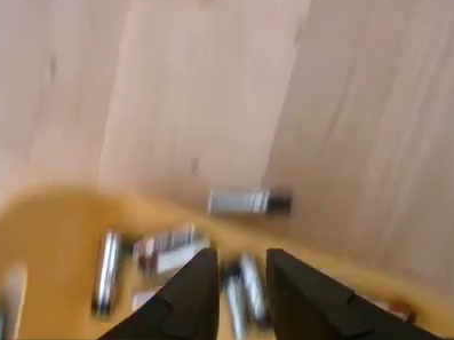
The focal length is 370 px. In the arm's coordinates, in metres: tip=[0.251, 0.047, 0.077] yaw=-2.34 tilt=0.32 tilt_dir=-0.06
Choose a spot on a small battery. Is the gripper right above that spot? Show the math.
Small battery: at (270, 203)
Going straight down, the gripper lands at: (269, 221)
Gap right in the picture ~ 0.000 m
Gap up in the picture ~ 0.010 m
Picture right, in the arm's axes = (cos(yaw), sin(yaw)) = (cos(-2.34), sin(-2.34)) = (-0.696, -0.718)
Picture up, in the arm's axes = (-sin(yaw), cos(yaw)) = (0.718, -0.696)
Move = gap right * picture right + gap up * picture up = 0.000 * (-0.696, -0.718) + 0.010 * (0.718, -0.696) = (0.007, -0.007) m
Target = tip + move = (0.251, 0.047) + (0.007, -0.007) = (0.258, 0.040) m
Distance to move = sqrt(0.007**2 + (-0.007)**2) = 0.010 m
Lined up (within 0.02 m)? 0.010 < 0.02, so yes
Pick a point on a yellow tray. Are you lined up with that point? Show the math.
Yellow tray: at (46, 229)
Going straight down, the gripper lands at: (269, 221)
Gap right in the picture ~ -0.108 m
Gap up in the picture ~ -0.002 m
Picture right, in the arm's axes = (cos(yaw), sin(yaw)) = (cos(-2.34), sin(-2.34)) = (-0.696, -0.718)
Picture up, in the arm's axes = (-sin(yaw), cos(yaw)) = (0.718, -0.696)
Move = gap right * picture right + gap up * picture up = -0.108 * (-0.696, -0.718) + (-0.002) * (0.718, -0.696) = (0.074, 0.079) m
Target = tip + move = (0.251, 0.047) + (0.074, 0.079) = (0.325, 0.126) m
Distance to move = sqrt(0.074**2 + 0.079**2) = 0.108 m
Lined up (within 0.02 m)? 0.108 >= 0.02, so no
